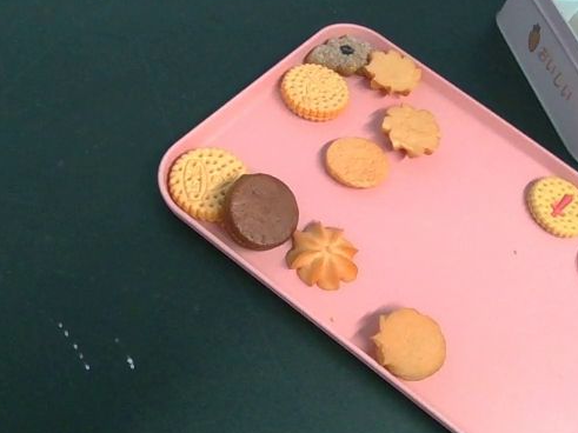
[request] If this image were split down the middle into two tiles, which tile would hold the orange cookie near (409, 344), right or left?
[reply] right
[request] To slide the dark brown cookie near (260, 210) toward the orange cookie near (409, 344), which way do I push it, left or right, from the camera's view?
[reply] right
